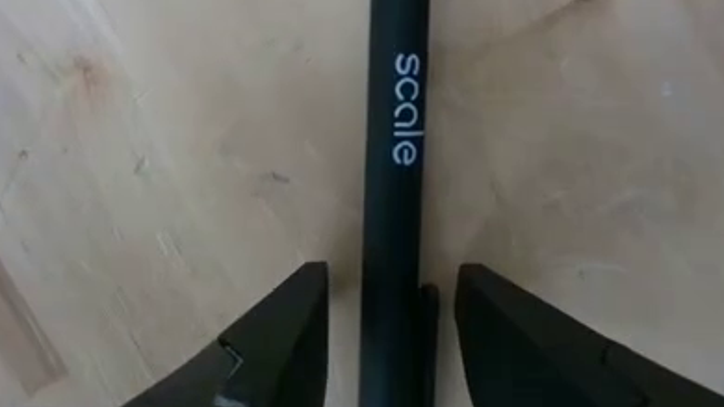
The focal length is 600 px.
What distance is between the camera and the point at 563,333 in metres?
0.078

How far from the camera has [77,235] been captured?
4.45 inches

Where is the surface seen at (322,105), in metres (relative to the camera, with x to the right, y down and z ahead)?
(-0.007, -0.018, 0.108)

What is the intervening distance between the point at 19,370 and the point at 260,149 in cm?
6.6

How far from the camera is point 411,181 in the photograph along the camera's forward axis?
10.6 cm

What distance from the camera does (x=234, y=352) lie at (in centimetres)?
7.1

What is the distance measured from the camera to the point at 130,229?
0.113m

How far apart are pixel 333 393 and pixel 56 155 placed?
0.228 feet

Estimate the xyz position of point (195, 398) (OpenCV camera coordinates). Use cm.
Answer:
(-1.7, 2.0, 6.0)

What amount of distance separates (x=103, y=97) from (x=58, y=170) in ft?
0.054

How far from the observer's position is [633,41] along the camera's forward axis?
10.5 cm

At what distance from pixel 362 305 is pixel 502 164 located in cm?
3.6

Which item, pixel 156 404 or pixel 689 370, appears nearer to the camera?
pixel 156 404

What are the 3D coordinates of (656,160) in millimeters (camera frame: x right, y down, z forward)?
(52, -8, 108)

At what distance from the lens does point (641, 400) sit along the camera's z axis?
6.2cm

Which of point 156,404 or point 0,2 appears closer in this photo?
point 156,404

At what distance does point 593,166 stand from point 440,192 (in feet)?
0.090

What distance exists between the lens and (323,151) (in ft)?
0.359

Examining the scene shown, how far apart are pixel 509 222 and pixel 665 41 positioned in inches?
1.62

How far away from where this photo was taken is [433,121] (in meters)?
0.108
